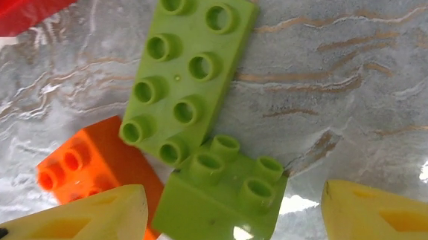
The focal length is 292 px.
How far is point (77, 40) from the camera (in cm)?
12.0
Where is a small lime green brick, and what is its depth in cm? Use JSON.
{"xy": [221, 205], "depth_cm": 7.7}
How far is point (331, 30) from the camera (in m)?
0.089
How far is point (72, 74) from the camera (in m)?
0.124
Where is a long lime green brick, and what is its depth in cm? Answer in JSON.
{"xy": [190, 79], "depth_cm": 9.6}
